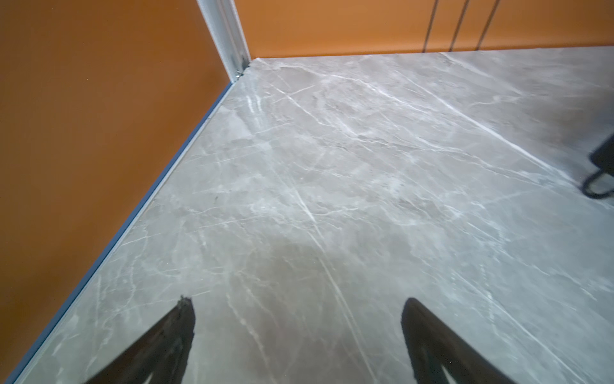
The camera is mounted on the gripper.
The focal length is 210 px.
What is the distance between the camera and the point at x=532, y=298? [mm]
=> 138 millimeters
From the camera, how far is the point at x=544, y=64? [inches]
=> 10 inches
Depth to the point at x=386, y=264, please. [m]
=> 0.16 meters
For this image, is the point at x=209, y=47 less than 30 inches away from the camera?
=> Yep
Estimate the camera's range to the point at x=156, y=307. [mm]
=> 177 millimeters
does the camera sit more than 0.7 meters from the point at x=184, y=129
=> Nope
